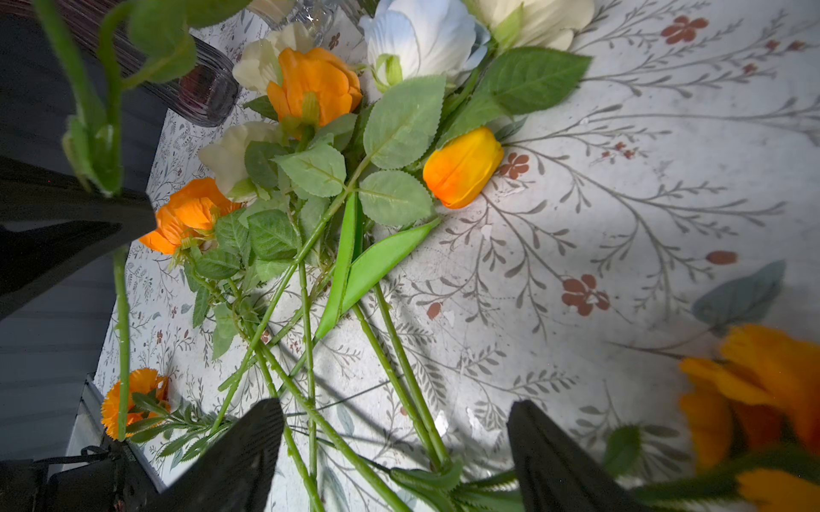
**Would you mind estimating how wide the orange bud at pixel (x=459, y=167) is? [inches]**
Something like 1.2 inches.

**From the camera's point of view, is the ruffled orange marigold at pixel (x=186, y=216) or the orange bud at pixel (x=459, y=167) farther away?**
Farther: the ruffled orange marigold

